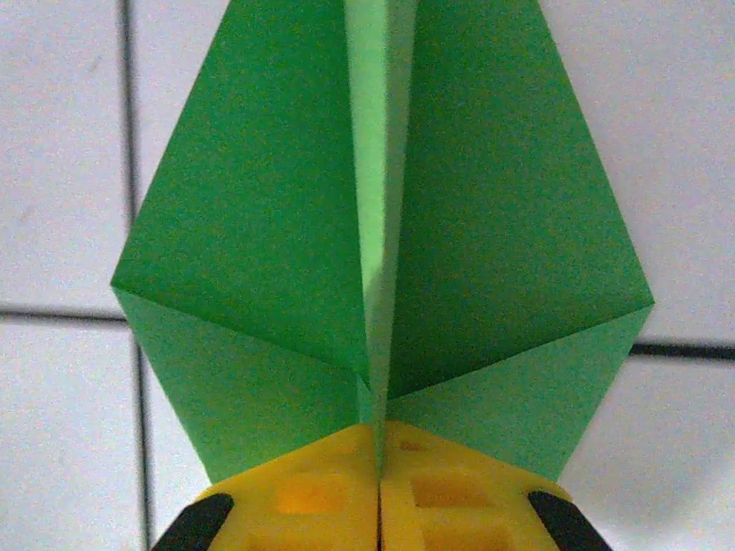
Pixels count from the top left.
From the camera, how far is point [72, 101]? 5.2 inches
How far from the camera would you say point [289, 51] is? 3.6 inches
How much more remote from the camera is point [28, 138] than point [610, 309]? 1.8 inches
